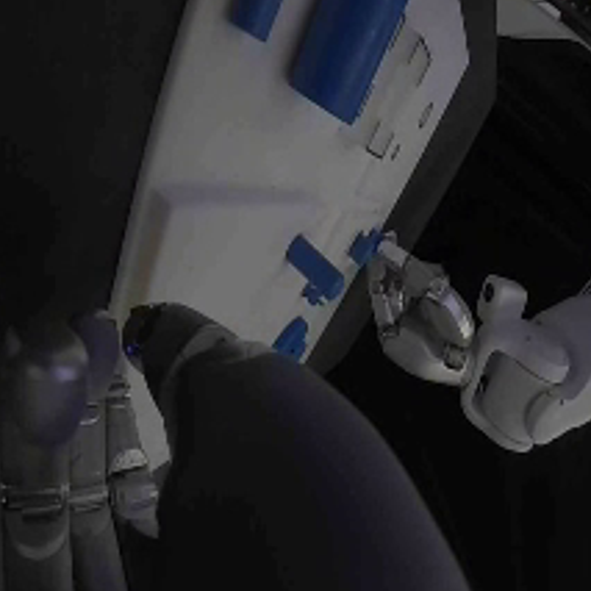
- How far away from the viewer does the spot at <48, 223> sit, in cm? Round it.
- approximately 10 centimeters
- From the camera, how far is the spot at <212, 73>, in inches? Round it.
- approximately 5 inches
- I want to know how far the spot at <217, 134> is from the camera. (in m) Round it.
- approximately 0.15 meters
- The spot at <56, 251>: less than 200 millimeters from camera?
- yep
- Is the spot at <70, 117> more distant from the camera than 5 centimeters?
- yep
